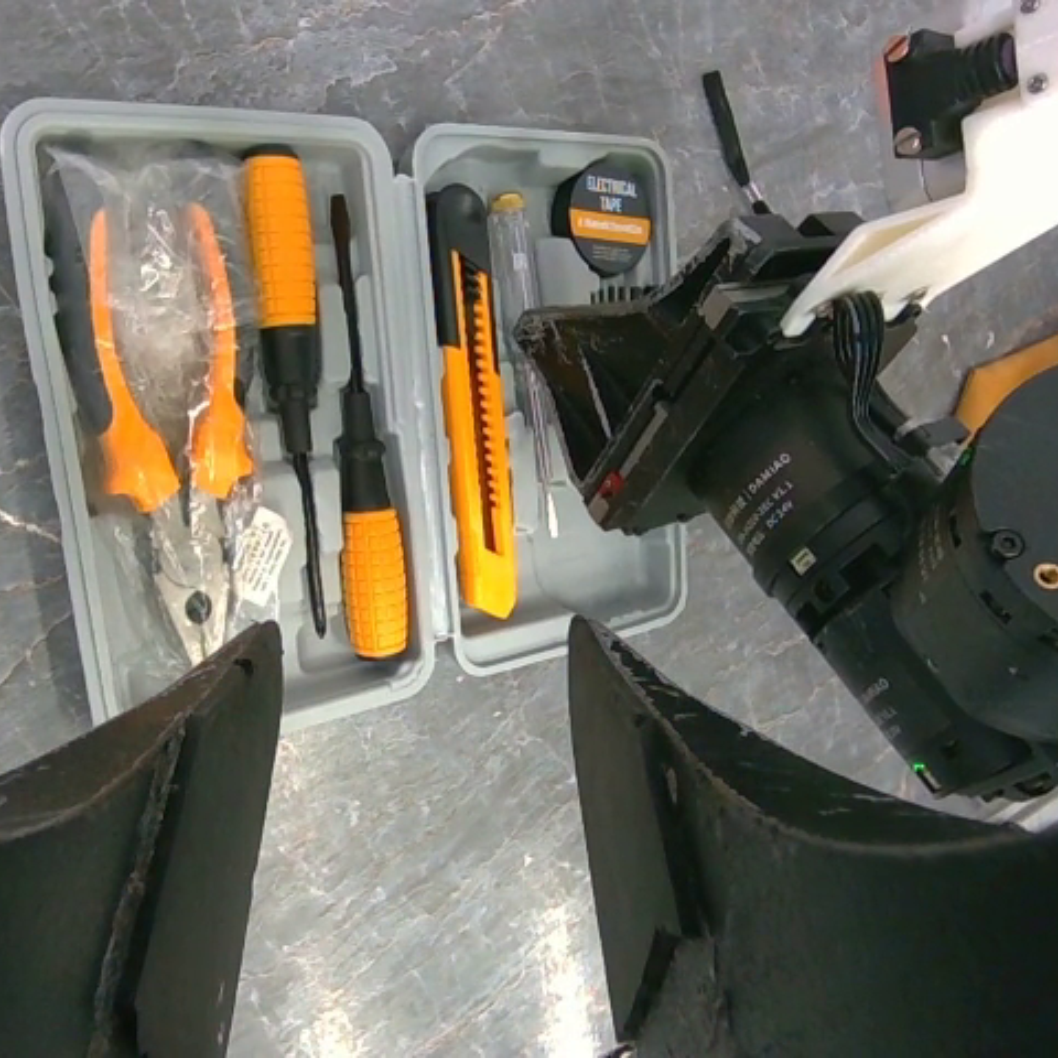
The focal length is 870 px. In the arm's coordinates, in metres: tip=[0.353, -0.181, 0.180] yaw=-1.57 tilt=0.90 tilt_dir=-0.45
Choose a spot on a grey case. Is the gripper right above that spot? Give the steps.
Grey case: at (190, 122)
Where the gripper would land: (204, 560)
Gap right in the picture ≈ -0.004 m
Gap up in the picture ≈ 0.132 m
Picture right, in the arm's axes = (cos(yaw), sin(yaw)) = (cos(-1.57), sin(-1.57)) = (0.001, -1.000)
Picture up, in the arm's axes = (-sin(yaw), cos(yaw)) = (1.000, 0.001)
Move = gap right · picture right + gap up · picture up = -0.004 · (0.001, -1.000) + 0.132 · (1.000, 0.001) = (0.132, 0.004) m
Target = tip + move = (0.353, -0.181) + (0.132, 0.004) = (0.485, -0.177) m
Length of the move = √(0.132² + 0.004²) = 0.132 m
Lined up (within 0.02 m)? 0.132 ≥ 0.02, so no
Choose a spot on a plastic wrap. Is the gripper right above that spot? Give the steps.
Plastic wrap: at (146, 243)
Where the gripper would land: (204, 560)
Gap right in the picture ≈ -0.017 m
Gap up in the picture ≈ 0.096 m
Picture right, in the arm's axes = (cos(yaw), sin(yaw)) = (cos(-1.57), sin(-1.57)) = (0.001, -1.000)
Picture up, in the arm's axes = (-sin(yaw), cos(yaw)) = (1.000, 0.001)
Move = gap right · picture right + gap up · picture up = -0.017 · (0.001, -1.000) + 0.096 · (1.000, 0.001) = (0.096, 0.017) m
Target = tip + move = (0.353, -0.181) + (0.096, 0.017) = (0.449, -0.164) m
Length of the move = √(0.096² + 0.017²) = 0.097 m
Lined up (within 0.02 m)? 0.097 ≥ 0.02, so no
